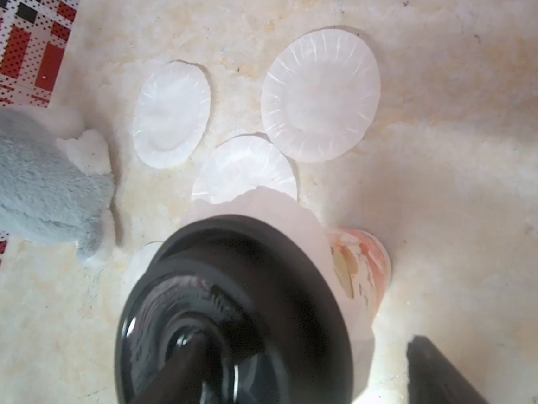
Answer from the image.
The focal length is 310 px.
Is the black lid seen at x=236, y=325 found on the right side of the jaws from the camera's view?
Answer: nope
